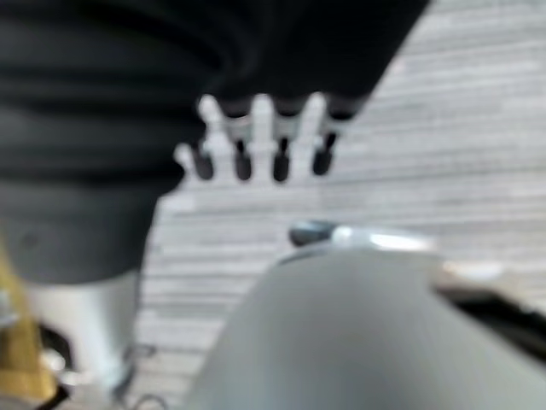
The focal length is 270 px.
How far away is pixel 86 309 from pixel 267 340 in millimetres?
77

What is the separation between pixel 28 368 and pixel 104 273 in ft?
3.105

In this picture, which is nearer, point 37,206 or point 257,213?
point 37,206

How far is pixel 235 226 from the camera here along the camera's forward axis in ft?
2.185

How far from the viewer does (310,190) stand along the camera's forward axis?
2.018 feet

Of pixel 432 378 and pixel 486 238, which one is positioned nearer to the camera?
pixel 432 378

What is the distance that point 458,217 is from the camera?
0.551 meters

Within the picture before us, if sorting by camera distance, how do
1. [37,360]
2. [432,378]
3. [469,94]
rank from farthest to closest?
[37,360] > [469,94] > [432,378]

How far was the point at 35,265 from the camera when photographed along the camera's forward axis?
3.39 inches

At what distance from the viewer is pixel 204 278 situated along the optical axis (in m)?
0.697

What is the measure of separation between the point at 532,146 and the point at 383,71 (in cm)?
65.0

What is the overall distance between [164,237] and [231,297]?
0.238m

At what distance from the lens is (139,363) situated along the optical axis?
2.499 ft

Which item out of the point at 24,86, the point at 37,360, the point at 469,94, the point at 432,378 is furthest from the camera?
the point at 37,360

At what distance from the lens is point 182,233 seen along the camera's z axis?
0.703 metres

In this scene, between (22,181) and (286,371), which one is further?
(286,371)

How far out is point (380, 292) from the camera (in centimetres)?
13.6

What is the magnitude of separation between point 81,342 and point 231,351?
6.6cm

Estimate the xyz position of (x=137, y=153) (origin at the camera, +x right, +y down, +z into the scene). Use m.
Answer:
(-0.031, -0.016, 0.067)

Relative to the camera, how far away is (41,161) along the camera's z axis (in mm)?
61

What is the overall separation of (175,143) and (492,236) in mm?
677

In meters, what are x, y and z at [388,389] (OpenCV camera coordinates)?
(0.047, 0.063, 0.100)

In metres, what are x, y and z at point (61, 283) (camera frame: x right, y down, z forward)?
(-0.069, 0.022, 0.093)
